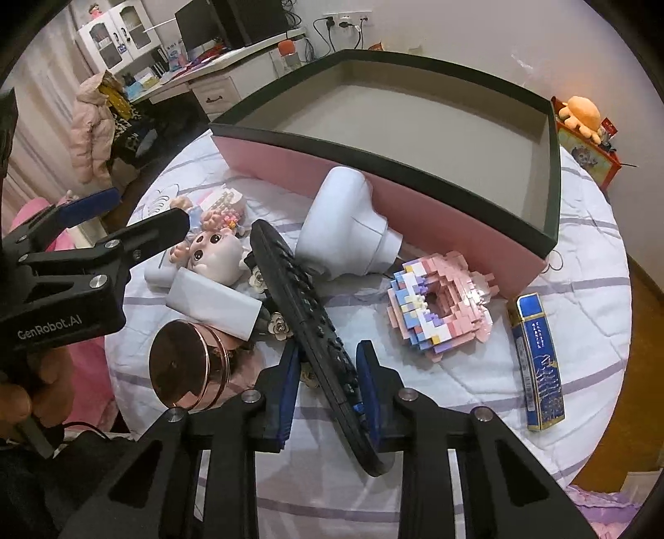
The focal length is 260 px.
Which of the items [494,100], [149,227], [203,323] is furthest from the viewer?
[494,100]

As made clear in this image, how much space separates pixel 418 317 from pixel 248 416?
3.44 inches

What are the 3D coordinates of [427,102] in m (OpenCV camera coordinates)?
(0.121, -0.219, 0.234)

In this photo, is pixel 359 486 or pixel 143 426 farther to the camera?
pixel 143 426

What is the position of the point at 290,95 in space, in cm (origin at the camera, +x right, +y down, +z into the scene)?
(-4.4, -22.2, 23.9)

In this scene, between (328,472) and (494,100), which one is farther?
(494,100)

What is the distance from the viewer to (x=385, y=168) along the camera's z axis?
122 mm

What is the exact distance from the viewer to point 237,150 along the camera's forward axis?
0.642 feet

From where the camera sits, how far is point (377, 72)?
9.93 inches

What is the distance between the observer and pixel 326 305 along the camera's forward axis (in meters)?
0.15

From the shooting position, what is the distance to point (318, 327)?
111mm

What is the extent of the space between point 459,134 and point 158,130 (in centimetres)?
172.3

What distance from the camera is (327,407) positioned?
0.12 m

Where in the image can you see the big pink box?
(415, 199)

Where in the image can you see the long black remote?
(299, 299)

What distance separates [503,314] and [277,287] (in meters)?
0.13

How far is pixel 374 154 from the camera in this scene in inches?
4.74

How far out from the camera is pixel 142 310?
17.7 cm
